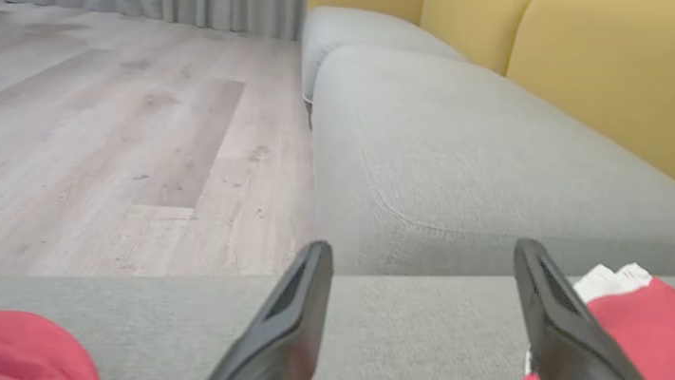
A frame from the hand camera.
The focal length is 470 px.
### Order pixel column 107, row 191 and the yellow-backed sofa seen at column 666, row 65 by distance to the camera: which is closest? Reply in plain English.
The yellow-backed sofa seen at column 666, row 65 is the nearer one.

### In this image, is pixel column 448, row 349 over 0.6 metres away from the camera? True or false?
false

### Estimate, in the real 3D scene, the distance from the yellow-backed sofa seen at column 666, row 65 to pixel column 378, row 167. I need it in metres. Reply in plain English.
Straight line: 0.643 metres.

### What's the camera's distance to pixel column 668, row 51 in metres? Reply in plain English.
I'd say 0.798 metres.

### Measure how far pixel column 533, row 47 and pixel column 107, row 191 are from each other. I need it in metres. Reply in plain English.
About 1.187 metres apart.

